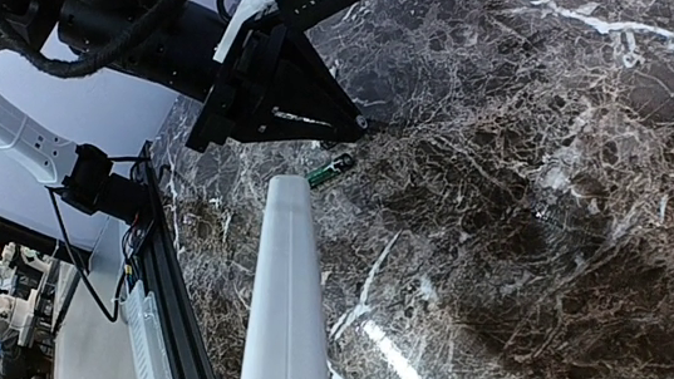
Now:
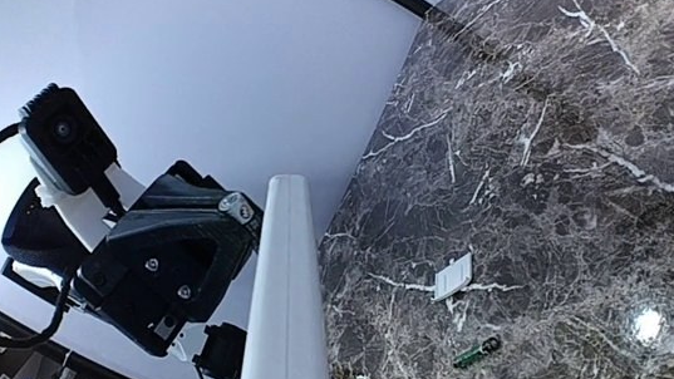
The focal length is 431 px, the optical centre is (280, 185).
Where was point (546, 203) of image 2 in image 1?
[423, 19]
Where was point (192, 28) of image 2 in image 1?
out of view
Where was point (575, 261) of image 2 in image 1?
[447, 78]
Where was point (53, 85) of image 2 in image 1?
moved
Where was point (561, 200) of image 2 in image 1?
[441, 16]
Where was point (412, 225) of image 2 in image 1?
hidden
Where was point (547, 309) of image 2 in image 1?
[410, 126]
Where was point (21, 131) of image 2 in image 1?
moved
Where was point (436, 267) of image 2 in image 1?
hidden
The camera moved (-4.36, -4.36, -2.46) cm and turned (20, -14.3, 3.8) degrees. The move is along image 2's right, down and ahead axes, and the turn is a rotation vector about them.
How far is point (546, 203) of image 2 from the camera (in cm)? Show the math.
Same point in image 1: (423, 19)
Lens distortion: too large to triangulate
Depth by eye ≈ 29.5 cm
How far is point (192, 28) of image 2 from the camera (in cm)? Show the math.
Same point in image 1: out of view, so can't triangulate
Depth by eye ≈ 81.0 cm
